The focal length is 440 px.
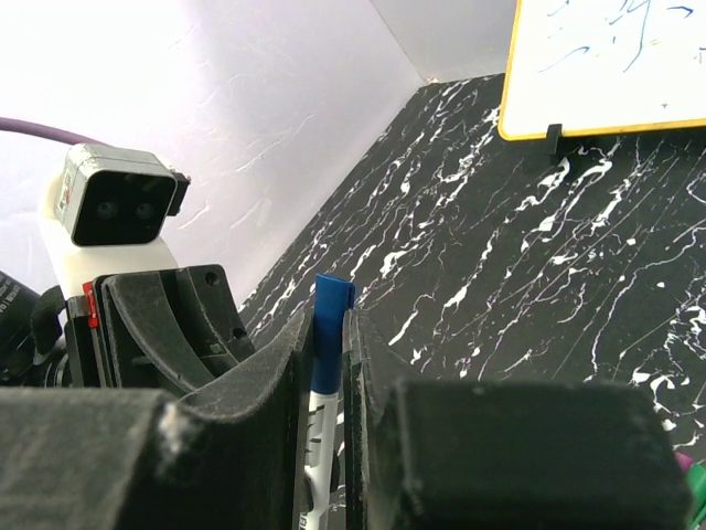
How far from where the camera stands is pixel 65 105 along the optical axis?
0.571 metres

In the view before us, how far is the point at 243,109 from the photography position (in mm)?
682

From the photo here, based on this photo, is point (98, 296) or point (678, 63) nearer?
point (98, 296)

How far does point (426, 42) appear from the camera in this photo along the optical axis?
0.733m

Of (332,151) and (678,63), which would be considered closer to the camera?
(678,63)

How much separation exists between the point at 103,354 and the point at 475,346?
0.292 m

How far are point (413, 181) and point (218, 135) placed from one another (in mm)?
311

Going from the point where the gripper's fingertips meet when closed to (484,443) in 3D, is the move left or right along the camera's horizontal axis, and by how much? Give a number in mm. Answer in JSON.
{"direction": "right", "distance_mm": 18}

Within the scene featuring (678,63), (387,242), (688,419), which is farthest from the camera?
(387,242)

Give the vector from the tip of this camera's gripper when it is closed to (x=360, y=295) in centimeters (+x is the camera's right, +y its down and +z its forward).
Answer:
(1.6, 1.5, 38.2)

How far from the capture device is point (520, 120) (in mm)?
469

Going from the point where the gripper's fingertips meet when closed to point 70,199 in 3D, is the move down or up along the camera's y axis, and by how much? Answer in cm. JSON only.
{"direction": "up", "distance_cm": 4.7}

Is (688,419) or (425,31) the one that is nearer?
(688,419)

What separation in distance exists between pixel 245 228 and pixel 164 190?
531 mm

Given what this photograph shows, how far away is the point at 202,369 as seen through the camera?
0.589 ft

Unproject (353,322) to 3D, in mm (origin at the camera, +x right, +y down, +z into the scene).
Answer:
(0, 15, 124)

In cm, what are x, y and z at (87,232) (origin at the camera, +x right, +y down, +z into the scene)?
(-11.9, -1.6, 19.2)

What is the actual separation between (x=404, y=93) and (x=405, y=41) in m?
0.088

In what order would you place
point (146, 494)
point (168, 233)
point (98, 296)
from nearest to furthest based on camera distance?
1. point (146, 494)
2. point (98, 296)
3. point (168, 233)

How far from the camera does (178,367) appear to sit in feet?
0.572

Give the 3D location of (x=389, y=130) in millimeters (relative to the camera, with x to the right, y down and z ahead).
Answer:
(64, -245, 769)

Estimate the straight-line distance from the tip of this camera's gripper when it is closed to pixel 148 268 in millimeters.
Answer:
115

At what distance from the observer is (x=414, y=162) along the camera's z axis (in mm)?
645

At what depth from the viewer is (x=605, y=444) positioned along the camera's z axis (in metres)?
0.031

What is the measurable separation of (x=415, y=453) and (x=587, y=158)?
18.81 inches

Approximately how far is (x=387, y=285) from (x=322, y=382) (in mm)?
364

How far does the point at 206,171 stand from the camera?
2.223 feet
